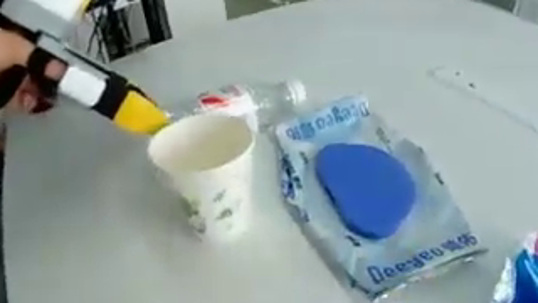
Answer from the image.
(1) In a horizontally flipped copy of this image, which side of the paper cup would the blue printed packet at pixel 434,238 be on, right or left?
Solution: left
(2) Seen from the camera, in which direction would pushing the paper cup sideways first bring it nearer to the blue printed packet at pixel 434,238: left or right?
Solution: right
